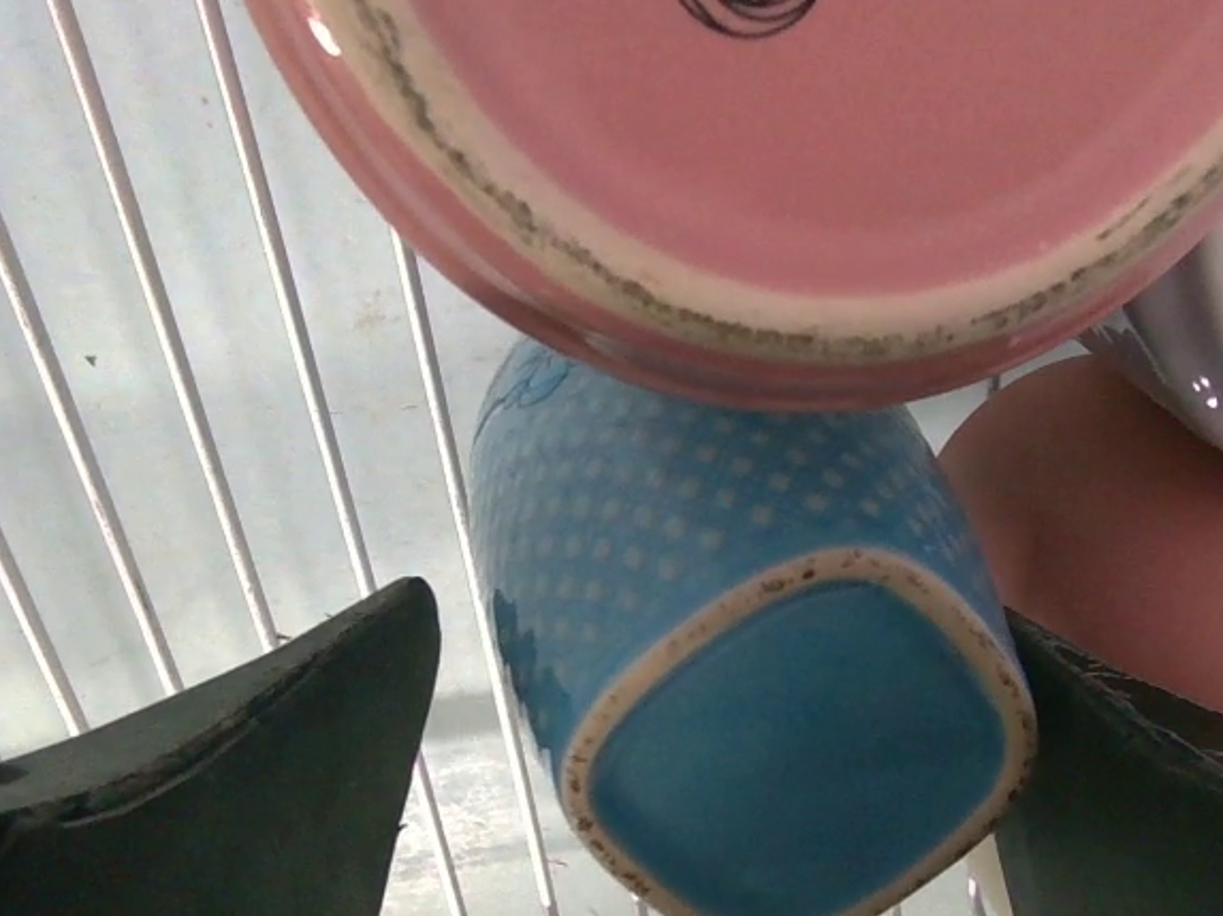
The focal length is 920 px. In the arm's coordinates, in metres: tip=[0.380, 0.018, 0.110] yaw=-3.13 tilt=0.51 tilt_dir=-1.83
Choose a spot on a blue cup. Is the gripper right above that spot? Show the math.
Blue cup: at (754, 639)
Where the gripper would land: (691, 625)
Offset right in the image ~ -0.001 m
Offset up in the image ~ 0.027 m
Image right, in the arm's axes = (cos(yaw), sin(yaw)) = (cos(-3.13), sin(-3.13)) = (-1.000, -0.012)
Image up, in the arm's axes = (-sin(yaw), cos(yaw)) = (0.012, -1.000)
Move = offset right * image right + offset up * image up = -0.001 * (-1.000, -0.012) + 0.027 * (0.012, -1.000) = (0.001, -0.027) m
Target = tip + move = (0.380, 0.018) + (0.001, -0.027) = (0.381, -0.009) m
Length of the move = sqrt(0.001**2 + (-0.027)**2) = 0.027 m
Lined up (within 0.02 m)? 0.027 >= 0.02, so no
